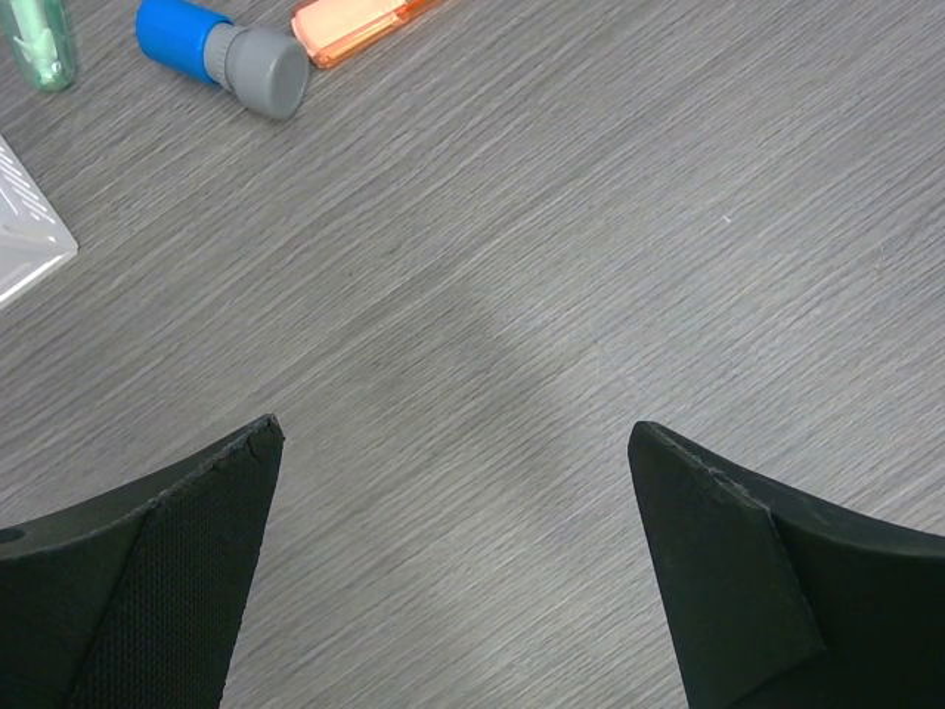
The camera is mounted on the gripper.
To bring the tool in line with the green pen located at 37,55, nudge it left.
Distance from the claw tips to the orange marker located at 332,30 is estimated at 18.9 cm.
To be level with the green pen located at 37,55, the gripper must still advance 17.7 cm.
